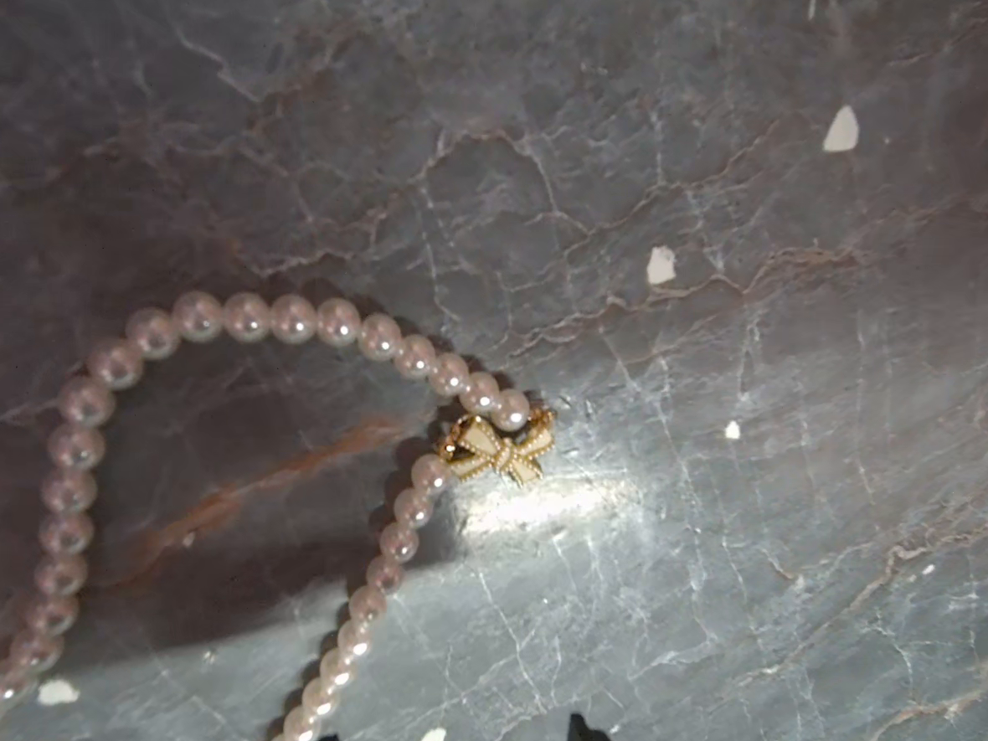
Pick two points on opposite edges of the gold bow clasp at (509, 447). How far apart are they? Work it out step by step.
Real size ≈ 2.3 cm
Edges: (439, 447), (553, 447)
Size in pixels = 553 − 439 = 114 px
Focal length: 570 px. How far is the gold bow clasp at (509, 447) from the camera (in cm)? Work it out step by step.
Distance = focal length × real size ÷ size in pixels = 570 × 2.3 ÷ 114 = 11.5 cm
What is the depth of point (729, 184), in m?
0.12
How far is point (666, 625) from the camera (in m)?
0.15
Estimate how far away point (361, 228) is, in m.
0.10
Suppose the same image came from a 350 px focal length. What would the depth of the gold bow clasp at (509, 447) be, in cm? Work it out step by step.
Distance = focal length × real size ÷ size in pixels = 350 × 2.3 ÷ 114 = 7.1 cm
